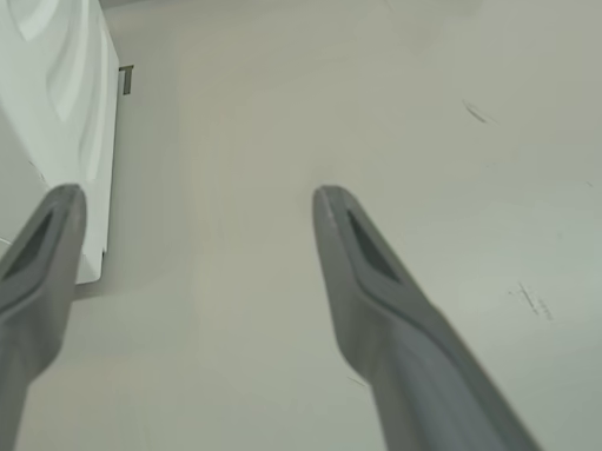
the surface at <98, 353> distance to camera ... 22 in
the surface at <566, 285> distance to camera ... 22 in
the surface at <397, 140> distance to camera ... 28 in
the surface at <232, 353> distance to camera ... 21 in
